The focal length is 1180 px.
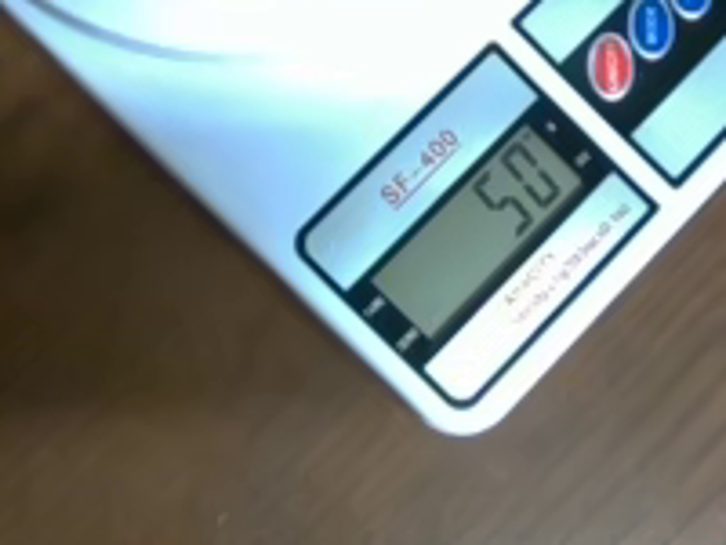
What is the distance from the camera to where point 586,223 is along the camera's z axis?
0.889 ft

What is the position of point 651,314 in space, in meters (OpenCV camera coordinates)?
(0.070, 0.010, 0.283)

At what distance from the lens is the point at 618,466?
27.7 centimetres

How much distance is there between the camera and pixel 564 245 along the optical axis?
0.270 metres

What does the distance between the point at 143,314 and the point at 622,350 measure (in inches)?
4.52

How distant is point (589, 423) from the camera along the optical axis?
0.279m

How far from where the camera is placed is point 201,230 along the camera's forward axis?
0.287m

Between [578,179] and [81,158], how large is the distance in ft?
0.394

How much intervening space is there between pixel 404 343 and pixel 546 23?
8.2cm

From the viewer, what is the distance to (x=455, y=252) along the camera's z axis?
0.878 ft

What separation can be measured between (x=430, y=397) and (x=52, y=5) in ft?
0.394

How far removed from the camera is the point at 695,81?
10.89 inches

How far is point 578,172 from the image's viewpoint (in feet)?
0.892

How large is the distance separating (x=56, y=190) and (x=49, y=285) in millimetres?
23

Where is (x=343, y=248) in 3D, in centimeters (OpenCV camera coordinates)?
(-0.4, -0.5, 26.5)

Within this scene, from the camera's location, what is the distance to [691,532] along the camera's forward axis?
0.899ft

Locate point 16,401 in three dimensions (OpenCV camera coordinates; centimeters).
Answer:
(-8.0, 3.0, 28.0)

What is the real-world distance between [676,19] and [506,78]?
0.147 feet
